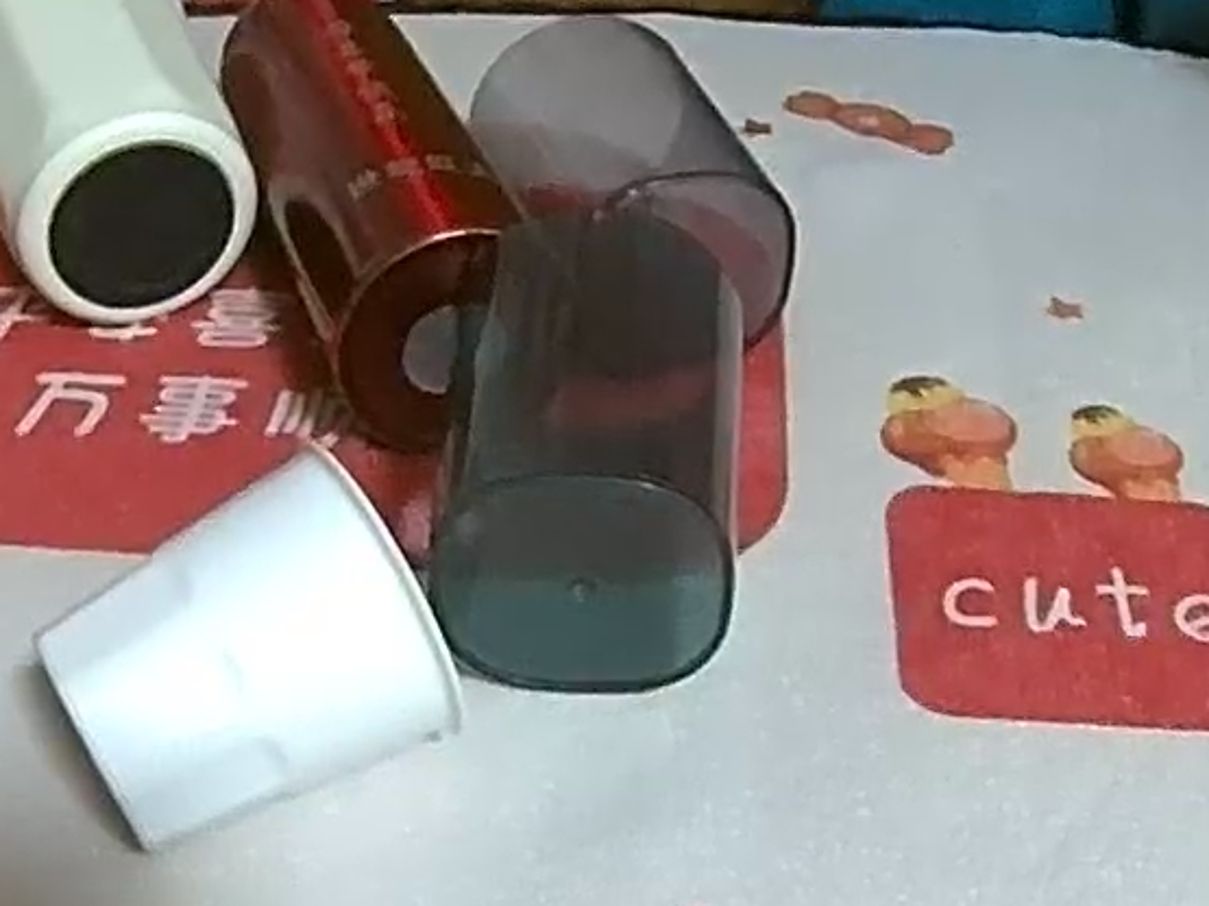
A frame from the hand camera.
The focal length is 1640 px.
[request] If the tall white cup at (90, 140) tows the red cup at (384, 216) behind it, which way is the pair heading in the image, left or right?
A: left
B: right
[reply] A
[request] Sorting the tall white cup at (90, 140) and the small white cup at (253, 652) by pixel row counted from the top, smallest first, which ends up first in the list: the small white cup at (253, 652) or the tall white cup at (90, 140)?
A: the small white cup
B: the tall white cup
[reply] B
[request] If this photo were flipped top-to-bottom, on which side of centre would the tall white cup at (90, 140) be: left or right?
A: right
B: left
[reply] B
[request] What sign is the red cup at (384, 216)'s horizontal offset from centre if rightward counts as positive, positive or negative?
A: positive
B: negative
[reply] B
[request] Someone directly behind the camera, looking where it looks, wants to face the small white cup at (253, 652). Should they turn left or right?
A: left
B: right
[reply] A
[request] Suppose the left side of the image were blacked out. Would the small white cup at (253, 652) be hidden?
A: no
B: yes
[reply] B
